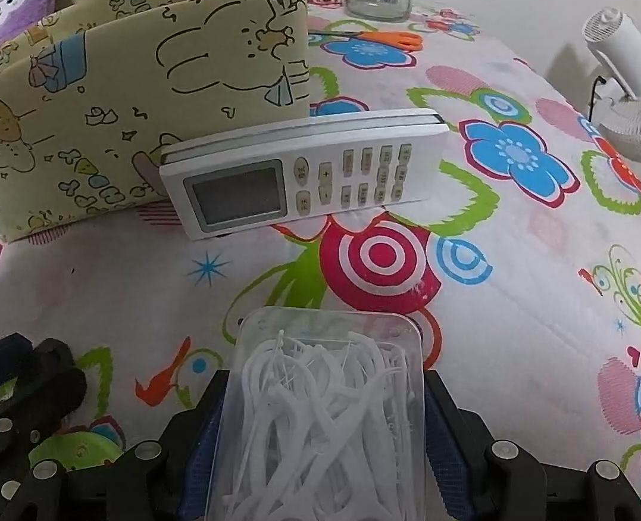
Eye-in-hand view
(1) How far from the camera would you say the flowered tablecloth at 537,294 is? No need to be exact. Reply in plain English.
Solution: From the viewpoint of this photo, the flowered tablecloth at 537,294 is 0.14 metres away.
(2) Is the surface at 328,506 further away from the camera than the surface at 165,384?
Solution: nope
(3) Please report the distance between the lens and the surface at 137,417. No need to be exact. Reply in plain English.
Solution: In this image, the depth of the surface at 137,417 is roughly 0.11 metres.
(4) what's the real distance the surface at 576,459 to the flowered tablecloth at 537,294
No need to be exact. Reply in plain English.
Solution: Between the surface at 576,459 and the flowered tablecloth at 537,294, the distance is 0.07 metres.
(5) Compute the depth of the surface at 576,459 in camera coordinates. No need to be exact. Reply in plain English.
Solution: The surface at 576,459 has a depth from the camera of 0.10 metres.
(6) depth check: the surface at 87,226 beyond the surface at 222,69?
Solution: yep
